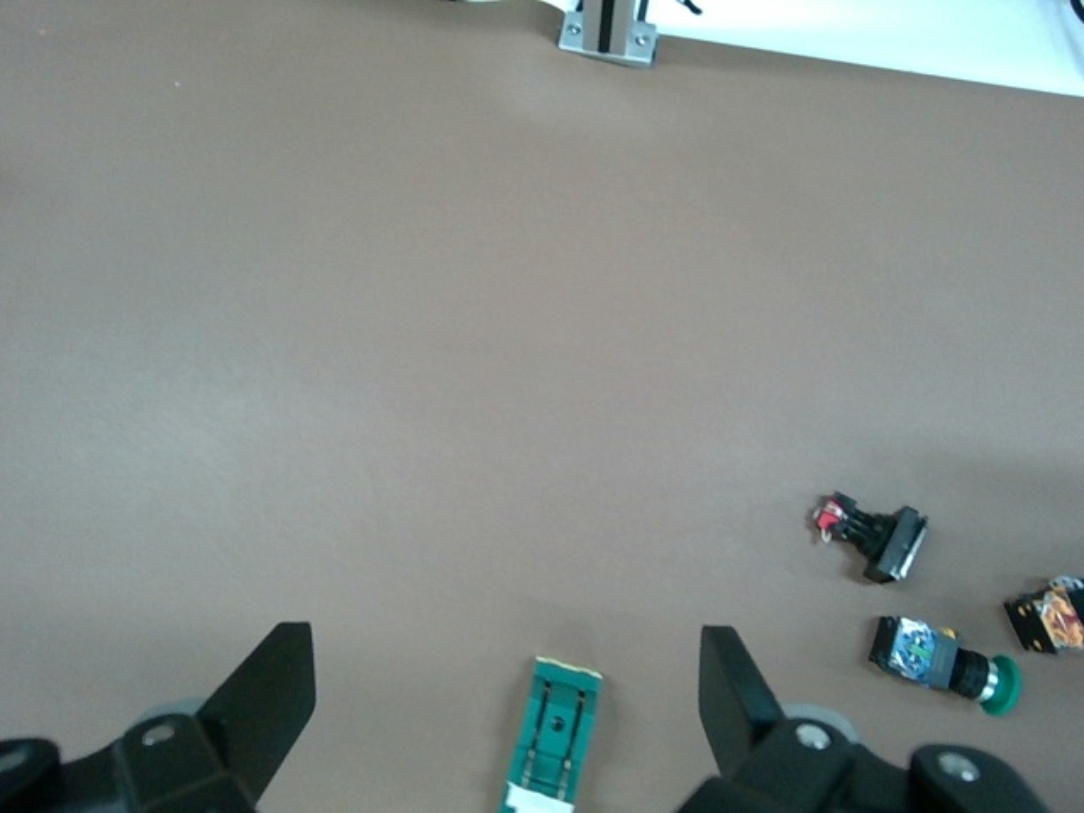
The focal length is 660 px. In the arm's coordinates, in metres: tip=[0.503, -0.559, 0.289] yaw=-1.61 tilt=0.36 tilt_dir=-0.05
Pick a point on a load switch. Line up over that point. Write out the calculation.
Load switch: at (966, 666)
Going straight down, the gripper lands at: (535, 619)
Offset right in the picture ~ 0.274 m
Offset up in the picture ~ -0.033 m
Picture right, in the arm's axes = (cos(yaw), sin(yaw)) = (cos(-1.61), sin(-1.61)) = (-0.039, -0.999)
Picture up, in the arm's axes = (-sin(yaw), cos(yaw)) = (0.999, -0.039)
Move = offset right * picture right + offset up * picture up = 0.274 * (-0.039, -0.999) + (-0.033) * (0.999, -0.039) = (-0.044, -0.272) m
Goal = tip + move = (0.503, -0.559) + (-0.044, -0.272) = (0.459, -0.831) m
Length of the move = sqrt((-0.044)**2 + (-0.272)**2) = 0.276 m
Lined up to begin with (within 0.02 m)? 0.276 >= 0.02, so no
